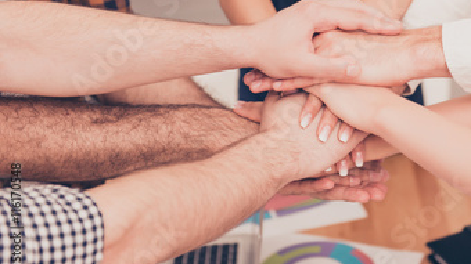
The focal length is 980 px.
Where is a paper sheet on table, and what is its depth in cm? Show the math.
Pixel: (306, 214)
Endpoints: (251, 217), (365, 210)
Size in pixels = √((365 - 251)² + (217 - 210)²) = 114 px
True size ≈ 13.2 cm
Depth = focal length × true size / size in pixels = 980 × 13.2 / 114 = 113.5 cm
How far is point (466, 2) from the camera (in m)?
1.079
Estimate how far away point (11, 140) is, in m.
0.933
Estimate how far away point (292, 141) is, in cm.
97.8
